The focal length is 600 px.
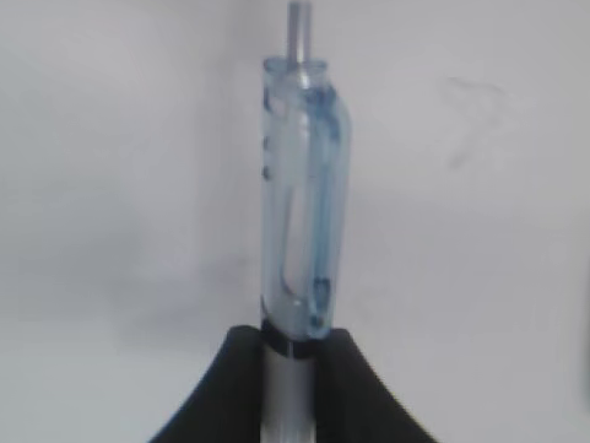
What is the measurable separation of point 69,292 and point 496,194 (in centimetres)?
10.8

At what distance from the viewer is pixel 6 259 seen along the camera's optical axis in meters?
0.143

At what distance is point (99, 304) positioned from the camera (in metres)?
0.150

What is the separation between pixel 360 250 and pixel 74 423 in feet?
0.293

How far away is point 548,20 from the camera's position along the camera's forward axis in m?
0.136

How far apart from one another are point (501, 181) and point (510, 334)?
1.77 inches

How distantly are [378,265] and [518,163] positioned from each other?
42 millimetres

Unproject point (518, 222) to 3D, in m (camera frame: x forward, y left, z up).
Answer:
(0.155, -0.056, 0.000)

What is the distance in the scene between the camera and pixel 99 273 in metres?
0.147

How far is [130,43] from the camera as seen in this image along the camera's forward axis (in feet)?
0.420

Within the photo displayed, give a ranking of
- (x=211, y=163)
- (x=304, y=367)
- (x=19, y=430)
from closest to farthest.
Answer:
(x=304, y=367) → (x=211, y=163) → (x=19, y=430)

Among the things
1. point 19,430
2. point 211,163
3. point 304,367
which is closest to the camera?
point 304,367

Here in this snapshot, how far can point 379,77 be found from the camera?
13.7cm

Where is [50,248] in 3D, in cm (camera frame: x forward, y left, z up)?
(14.3, 5.8, -0.6)

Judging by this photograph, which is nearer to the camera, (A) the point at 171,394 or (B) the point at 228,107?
(B) the point at 228,107

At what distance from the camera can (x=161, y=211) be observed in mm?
143

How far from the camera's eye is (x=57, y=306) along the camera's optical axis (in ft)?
0.488

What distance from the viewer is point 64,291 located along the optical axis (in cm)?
14.8

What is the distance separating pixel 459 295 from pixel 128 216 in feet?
0.286

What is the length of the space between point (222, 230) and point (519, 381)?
0.312 ft

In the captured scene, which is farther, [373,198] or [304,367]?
[373,198]

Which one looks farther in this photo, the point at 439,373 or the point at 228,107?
the point at 439,373

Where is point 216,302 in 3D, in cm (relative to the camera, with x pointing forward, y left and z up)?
(15.3, 2.0, -2.1)
